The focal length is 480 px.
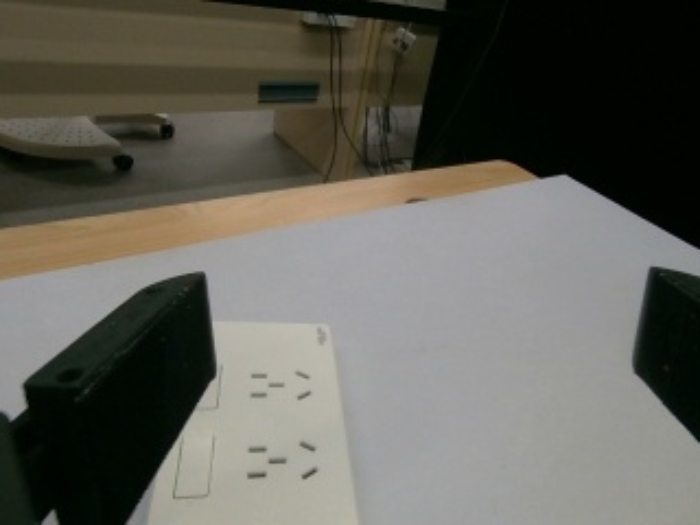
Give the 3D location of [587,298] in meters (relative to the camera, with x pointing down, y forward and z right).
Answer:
(0.032, 0.413, 0.213)

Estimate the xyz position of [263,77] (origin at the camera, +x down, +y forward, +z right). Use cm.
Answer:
(-54.5, 141.3, -25.2)

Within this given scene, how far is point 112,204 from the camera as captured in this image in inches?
58.09

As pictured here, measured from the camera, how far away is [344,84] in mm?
1562

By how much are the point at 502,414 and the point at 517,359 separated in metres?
0.055

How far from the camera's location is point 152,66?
124.9cm

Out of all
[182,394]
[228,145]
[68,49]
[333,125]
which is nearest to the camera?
[182,394]

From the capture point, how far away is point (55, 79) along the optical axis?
1.160m

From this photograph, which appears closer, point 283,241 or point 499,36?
point 283,241

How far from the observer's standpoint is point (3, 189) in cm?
144.5

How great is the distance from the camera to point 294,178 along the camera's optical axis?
180.6 cm

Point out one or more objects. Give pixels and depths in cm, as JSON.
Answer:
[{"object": "strip", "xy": [272, 436], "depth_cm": 22.8}]

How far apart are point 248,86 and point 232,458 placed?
135.5 cm

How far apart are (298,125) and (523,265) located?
5.356ft

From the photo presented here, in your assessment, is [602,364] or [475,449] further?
[602,364]

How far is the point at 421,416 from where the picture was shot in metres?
0.281

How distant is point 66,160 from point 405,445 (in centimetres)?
174.4

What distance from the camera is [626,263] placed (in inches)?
18.81
